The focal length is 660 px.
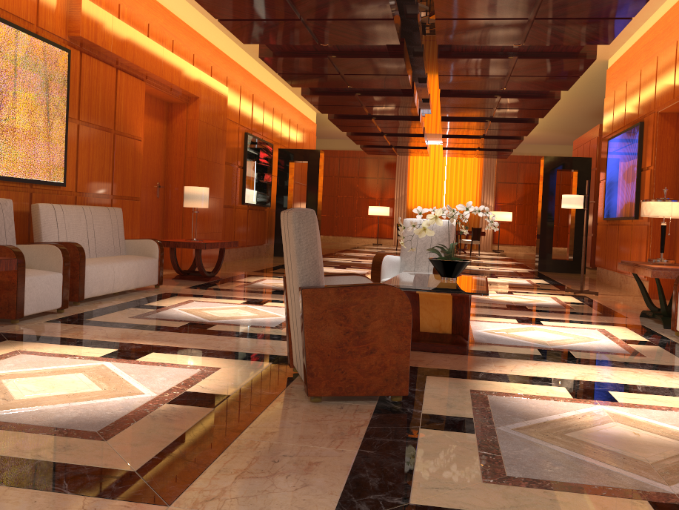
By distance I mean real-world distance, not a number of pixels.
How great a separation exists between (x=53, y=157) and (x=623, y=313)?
6470 mm

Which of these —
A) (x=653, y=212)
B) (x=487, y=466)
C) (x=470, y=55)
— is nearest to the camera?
(x=487, y=466)

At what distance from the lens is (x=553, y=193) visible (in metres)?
14.1

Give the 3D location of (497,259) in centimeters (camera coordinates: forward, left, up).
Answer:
(1903, -459, -12)

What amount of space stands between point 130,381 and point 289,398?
884mm

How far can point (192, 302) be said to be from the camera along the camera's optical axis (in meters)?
6.70

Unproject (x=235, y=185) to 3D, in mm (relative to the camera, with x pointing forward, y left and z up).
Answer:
(12739, 2020, 1350)

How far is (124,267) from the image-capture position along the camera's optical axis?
689 cm

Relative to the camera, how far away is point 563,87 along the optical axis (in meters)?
10.9

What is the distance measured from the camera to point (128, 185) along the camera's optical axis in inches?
333

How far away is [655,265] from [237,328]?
4324mm

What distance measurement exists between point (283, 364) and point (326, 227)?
22.7 metres

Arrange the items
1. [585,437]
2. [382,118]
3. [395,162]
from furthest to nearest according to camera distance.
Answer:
[395,162], [382,118], [585,437]

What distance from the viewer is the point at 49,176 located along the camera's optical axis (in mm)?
6687

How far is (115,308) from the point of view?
20.0ft

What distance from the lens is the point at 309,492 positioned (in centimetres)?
221

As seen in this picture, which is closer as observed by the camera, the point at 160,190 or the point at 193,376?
the point at 193,376

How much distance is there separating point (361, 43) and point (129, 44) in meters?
2.98

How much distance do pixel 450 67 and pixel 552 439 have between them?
785 centimetres

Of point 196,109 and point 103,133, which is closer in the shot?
point 103,133

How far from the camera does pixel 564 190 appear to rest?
82.5 feet

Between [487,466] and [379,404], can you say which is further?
[379,404]

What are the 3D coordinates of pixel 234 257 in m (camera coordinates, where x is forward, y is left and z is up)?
(13.07, 2.09, -0.05)
